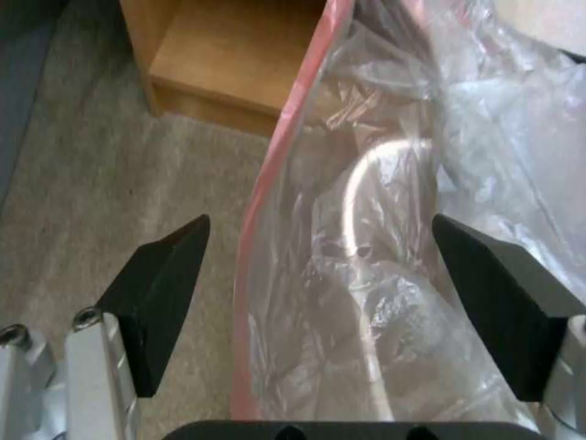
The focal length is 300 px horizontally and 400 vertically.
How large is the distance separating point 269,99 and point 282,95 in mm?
22

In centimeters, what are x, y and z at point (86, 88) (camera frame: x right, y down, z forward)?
(-33.7, -16.1, 48.4)

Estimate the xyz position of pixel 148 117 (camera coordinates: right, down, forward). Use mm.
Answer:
(-235, -126, 486)

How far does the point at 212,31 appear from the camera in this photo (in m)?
0.487

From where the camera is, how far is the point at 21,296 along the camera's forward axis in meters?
0.370

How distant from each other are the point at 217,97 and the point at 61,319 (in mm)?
303

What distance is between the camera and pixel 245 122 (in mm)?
484

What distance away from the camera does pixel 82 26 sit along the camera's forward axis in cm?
52.2

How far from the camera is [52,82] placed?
1.566ft

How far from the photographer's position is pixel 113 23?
0.536 m

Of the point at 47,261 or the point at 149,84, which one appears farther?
the point at 149,84

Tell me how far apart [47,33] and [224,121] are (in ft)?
1.041

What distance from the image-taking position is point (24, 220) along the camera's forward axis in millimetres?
401

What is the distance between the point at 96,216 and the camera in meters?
0.418

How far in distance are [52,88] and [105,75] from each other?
7.8 centimetres

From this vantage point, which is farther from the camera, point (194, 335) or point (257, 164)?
point (257, 164)

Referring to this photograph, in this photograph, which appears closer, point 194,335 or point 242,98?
point 194,335

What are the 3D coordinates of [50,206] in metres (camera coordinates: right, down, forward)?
(-0.337, -0.013, 0.413)

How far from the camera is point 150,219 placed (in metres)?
0.428

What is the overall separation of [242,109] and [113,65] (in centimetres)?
24.2

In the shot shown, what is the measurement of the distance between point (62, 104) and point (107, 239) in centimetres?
19.9
